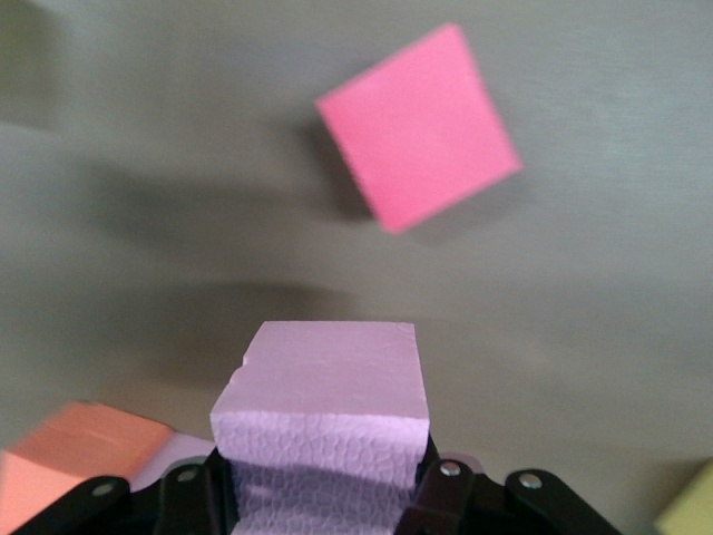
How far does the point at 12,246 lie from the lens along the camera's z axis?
0.849 ft

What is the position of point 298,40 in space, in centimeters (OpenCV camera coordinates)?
(-3.1, -11.7, 22.0)

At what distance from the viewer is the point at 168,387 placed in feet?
0.89

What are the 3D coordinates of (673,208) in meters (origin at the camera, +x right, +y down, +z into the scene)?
(0.165, -0.032, 0.225)

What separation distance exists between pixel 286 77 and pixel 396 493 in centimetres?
19.9

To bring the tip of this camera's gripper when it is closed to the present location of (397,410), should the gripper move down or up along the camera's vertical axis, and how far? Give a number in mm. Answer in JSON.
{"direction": "up", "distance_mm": 22}

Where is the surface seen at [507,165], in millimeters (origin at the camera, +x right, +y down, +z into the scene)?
(58, -41, 169)

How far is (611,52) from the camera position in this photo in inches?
8.26

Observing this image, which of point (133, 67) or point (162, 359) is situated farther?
point (162, 359)

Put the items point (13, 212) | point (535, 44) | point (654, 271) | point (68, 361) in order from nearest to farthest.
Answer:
point (535, 44), point (654, 271), point (13, 212), point (68, 361)

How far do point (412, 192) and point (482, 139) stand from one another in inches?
1.32

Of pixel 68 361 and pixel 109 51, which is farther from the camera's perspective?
pixel 68 361

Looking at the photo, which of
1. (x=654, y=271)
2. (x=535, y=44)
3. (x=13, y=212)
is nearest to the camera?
(x=535, y=44)

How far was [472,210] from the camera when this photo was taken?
23.3 cm

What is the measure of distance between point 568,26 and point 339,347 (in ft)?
0.63

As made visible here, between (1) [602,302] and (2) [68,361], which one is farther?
(2) [68,361]

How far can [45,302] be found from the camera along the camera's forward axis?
266mm

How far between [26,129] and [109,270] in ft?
0.29

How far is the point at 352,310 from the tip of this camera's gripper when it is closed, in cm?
9.5

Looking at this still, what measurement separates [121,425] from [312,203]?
0.18m

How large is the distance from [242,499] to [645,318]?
0.23 metres

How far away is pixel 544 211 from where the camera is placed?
0.23 m

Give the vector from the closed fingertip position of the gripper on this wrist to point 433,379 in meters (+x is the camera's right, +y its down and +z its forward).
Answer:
(0.056, 0.006, 0.094)

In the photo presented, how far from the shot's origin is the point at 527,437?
262 millimetres

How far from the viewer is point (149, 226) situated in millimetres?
249

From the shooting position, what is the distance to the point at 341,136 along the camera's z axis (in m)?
0.17

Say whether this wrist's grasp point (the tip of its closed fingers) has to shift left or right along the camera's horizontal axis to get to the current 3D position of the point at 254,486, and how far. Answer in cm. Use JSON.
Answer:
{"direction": "left", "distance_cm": 1.8}
